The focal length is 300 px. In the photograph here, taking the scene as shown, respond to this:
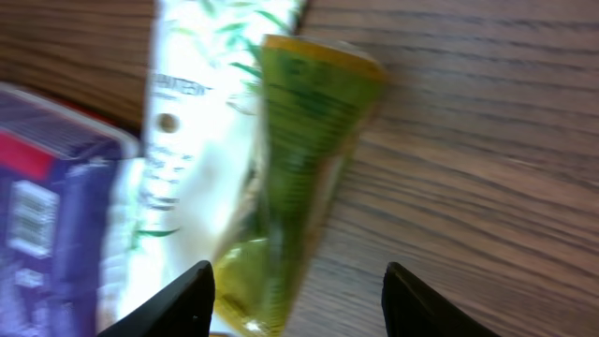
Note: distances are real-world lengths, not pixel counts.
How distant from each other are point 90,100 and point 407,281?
0.641 ft

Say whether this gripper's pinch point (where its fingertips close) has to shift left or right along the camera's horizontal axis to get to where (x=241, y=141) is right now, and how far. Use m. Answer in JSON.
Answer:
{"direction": "left", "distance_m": 0.025}

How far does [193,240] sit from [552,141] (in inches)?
6.38

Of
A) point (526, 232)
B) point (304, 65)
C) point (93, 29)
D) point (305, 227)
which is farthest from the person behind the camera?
point (93, 29)

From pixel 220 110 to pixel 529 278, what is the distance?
15.9 cm

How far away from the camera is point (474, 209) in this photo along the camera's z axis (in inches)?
5.46

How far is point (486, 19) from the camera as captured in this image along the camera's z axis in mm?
122

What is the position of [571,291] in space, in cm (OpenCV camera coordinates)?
(12.4, 5.6, 13.6)

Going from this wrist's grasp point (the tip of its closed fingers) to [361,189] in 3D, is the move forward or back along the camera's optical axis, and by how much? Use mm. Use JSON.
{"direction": "forward", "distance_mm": 55}

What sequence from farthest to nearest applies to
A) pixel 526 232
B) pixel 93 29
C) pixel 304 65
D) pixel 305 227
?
pixel 93 29 > pixel 526 232 > pixel 305 227 > pixel 304 65

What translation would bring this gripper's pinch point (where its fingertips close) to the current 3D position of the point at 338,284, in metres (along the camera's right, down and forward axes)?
(0.023, 0.029, 0.069)

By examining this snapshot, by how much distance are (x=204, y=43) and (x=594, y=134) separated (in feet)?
0.535

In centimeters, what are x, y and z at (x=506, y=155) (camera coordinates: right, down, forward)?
(9.1, -0.5, 13.1)

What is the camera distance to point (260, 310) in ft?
0.364

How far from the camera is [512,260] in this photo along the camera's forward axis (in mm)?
139

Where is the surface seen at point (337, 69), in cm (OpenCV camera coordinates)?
(1.2, -2.8, 8.7)

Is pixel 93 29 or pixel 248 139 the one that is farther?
pixel 93 29

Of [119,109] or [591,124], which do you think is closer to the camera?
[591,124]

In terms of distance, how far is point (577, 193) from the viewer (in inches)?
5.01

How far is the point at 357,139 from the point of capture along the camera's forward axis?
0.477ft

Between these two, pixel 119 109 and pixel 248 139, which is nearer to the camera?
pixel 248 139

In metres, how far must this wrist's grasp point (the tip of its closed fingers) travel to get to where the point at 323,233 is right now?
0.067

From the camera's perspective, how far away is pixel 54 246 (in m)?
0.135

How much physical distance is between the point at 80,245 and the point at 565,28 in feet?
0.732

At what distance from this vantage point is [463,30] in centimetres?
12.5

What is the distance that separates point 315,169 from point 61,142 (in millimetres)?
115

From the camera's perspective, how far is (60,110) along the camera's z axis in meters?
0.149
